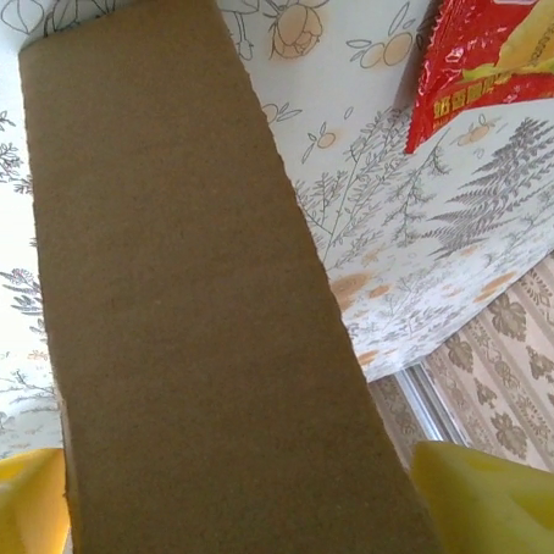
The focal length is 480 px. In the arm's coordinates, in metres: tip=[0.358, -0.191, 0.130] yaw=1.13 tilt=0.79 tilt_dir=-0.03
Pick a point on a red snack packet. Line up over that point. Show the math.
Red snack packet: at (498, 51)
Where the gripper would land: (87, 83)
Offset right in the picture ~ 0.137 m
Offset up in the picture ~ -0.018 m (measured parallel to the ground, though from here the point appears above the landing spot)
Picture right, in the arm's axes = (cos(yaw), sin(yaw)) = (cos(1.13), sin(1.13)) = (0.427, 0.904)
Picture up, in the arm's axes = (-sin(yaw), cos(yaw)) = (-0.904, 0.427)
Move = offset right * picture right + offset up * picture up = 0.137 * (0.427, 0.904) + (-0.018) * (-0.904, 0.427) = (0.075, 0.116) m
Goal = tip + move = (0.358, -0.191) + (0.075, 0.116) = (0.433, -0.075) m
Distance to move = sqrt(0.075**2 + 0.116**2) = 0.138 m
Lined up to begin with (within 0.02 m)? 0.138 >= 0.02, so no
